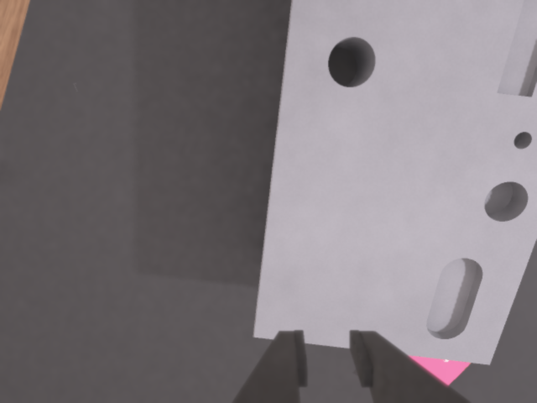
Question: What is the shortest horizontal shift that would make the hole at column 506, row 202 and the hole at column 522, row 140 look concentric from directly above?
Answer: around 0.025 metres

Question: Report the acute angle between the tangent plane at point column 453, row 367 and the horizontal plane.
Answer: around 0 degrees

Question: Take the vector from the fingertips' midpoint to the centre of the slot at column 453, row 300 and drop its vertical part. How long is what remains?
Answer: around 0.075 metres

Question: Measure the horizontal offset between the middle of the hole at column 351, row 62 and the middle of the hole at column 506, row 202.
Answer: around 0.085 metres

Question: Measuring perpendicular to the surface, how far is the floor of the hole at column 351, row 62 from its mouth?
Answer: around 0.034 metres

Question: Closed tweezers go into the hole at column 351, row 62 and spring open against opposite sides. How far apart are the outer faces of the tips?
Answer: around 0.018 metres

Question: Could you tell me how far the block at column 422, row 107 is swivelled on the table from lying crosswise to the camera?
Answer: around 84 degrees

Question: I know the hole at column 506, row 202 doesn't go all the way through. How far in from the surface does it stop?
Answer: around 0.010 metres

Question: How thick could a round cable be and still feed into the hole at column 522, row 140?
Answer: around 0.007 metres

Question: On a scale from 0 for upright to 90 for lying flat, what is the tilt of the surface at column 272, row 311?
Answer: around 90 degrees

